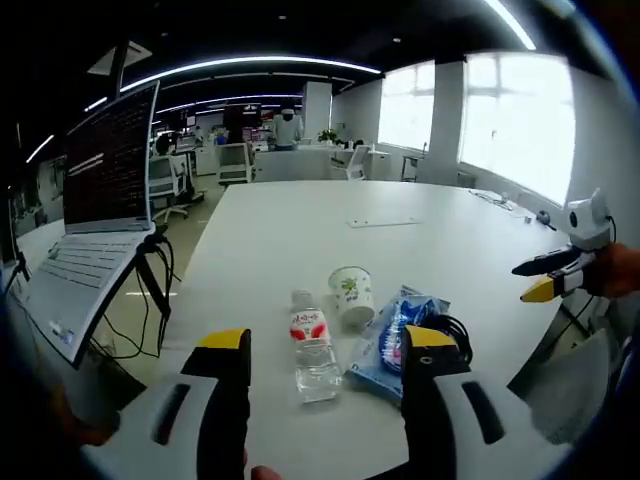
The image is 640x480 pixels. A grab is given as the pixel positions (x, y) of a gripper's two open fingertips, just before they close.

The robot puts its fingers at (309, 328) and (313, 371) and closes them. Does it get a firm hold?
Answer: No

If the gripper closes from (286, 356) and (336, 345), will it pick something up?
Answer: Yes

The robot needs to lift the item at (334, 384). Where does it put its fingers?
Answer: [[285, 356], [338, 348]]

